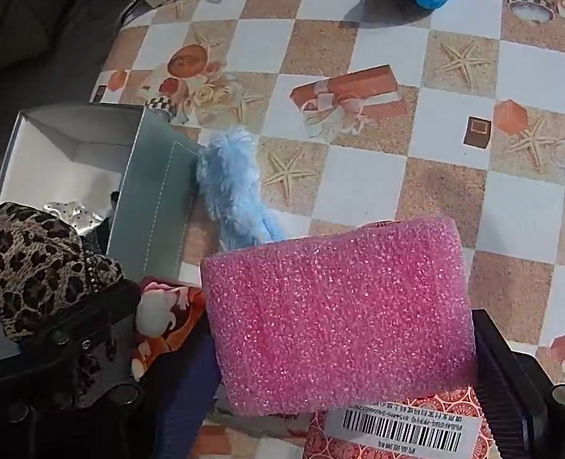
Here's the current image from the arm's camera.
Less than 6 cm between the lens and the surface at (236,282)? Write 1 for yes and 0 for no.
0
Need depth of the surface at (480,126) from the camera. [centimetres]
approx. 28.6 cm
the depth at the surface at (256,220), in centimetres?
approx. 29.6 cm
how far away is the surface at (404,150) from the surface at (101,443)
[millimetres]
approx. 295 mm
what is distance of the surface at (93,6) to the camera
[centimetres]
approx. 137.8 cm
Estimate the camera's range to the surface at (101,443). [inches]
approx. 2.6 in
